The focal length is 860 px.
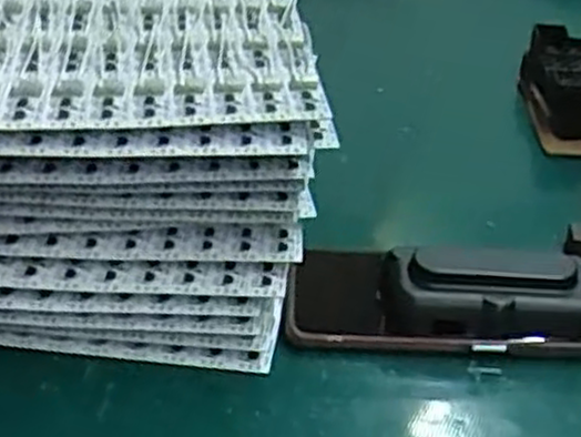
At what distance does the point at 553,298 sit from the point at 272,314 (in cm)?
14.0

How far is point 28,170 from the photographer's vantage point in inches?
15.29

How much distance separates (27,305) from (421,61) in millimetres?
914

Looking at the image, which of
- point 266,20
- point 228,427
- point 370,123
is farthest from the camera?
point 370,123

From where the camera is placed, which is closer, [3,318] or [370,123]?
[3,318]

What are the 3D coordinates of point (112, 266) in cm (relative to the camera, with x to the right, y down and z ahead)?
(-8.3, 2.2, 41.2)

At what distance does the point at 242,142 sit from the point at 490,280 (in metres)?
0.139

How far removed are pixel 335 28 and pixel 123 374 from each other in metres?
0.914

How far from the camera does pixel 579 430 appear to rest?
38.3 cm

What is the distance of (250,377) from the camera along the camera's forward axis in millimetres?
410

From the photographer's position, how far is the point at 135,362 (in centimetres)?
41.4

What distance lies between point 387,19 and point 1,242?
86.2 centimetres

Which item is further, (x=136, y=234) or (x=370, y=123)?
(x=370, y=123)

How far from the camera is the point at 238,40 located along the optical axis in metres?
0.458

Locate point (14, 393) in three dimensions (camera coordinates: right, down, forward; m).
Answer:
(-0.123, 0.078, 0.400)

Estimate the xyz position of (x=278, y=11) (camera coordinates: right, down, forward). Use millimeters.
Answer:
(-6, -116, 483)

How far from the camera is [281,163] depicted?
39.3 cm

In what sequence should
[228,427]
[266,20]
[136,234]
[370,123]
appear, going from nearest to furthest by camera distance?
[228,427] → [136,234] → [266,20] → [370,123]

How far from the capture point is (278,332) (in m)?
0.429

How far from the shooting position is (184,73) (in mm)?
422

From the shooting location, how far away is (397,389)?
0.407 metres
